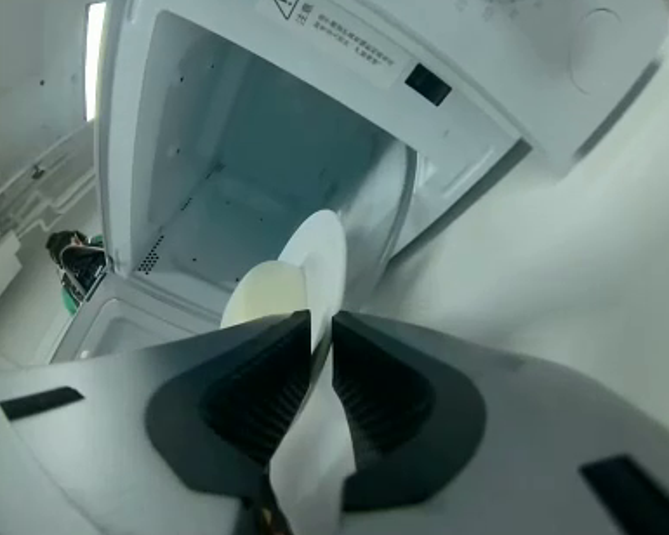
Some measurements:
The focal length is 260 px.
### Would you say the spot at pixel (308, 143) or the spot at pixel (541, 171) is farther from the camera?
(A) the spot at pixel (308, 143)
(B) the spot at pixel (541, 171)
A

### What's the depth to the spot at pixel (306, 153)?
(A) 22 centimeters
(B) 132 centimeters
(C) 72 centimeters
(D) 39 centimeters
D

### So how far is the spot at pixel (510, 61) from the spot at pixel (548, 290)?
(A) 17 centimeters
(B) 11 centimeters
B

### What distance is the spot at pixel (197, 117) from the camera at?
(A) 27 centimeters
(B) 16 centimeters
(C) 6 centimeters
(D) 10 centimeters
A

### Let me know the depth of the spot at pixel (131, 235).
(A) 21 centimeters
(B) 10 centimeters
A

### Do you think the spot at pixel (510, 61) or the spot at pixel (548, 290) is closer to the camera?
(A) the spot at pixel (510, 61)
(B) the spot at pixel (548, 290)
A

### Checking: how far is the spot at pixel (197, 117) from the spot at pixel (131, 235)?
(A) 28 centimeters
(B) 17 centimeters
B

